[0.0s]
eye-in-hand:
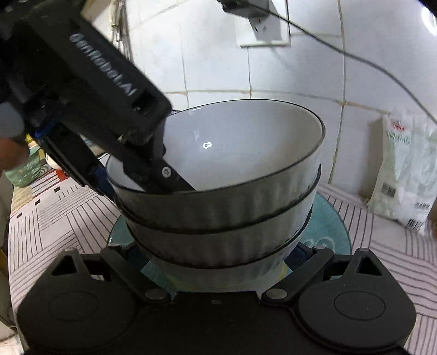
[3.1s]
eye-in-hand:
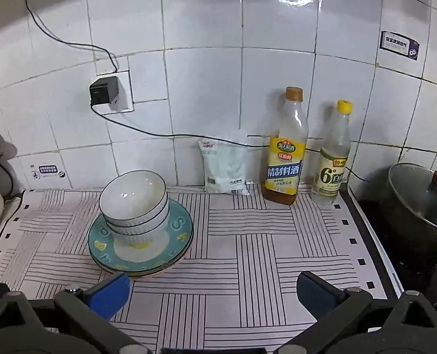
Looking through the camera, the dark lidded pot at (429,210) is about 43.9 centimetres away.
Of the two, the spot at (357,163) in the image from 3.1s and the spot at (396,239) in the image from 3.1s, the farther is the spot at (357,163) in the image from 3.1s.
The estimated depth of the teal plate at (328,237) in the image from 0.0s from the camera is 13.6 centimetres.
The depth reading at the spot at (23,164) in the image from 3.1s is 58.3 centimetres.
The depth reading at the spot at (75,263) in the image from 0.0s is 6.4 centimetres.
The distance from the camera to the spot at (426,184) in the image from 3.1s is 46.8 centimetres.
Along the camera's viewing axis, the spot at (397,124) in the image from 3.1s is 54.4 centimetres out.
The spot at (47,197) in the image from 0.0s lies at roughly 29.9 centimetres from the camera.
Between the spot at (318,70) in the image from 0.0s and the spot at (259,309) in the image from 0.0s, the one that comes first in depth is the spot at (259,309) in the image from 0.0s.
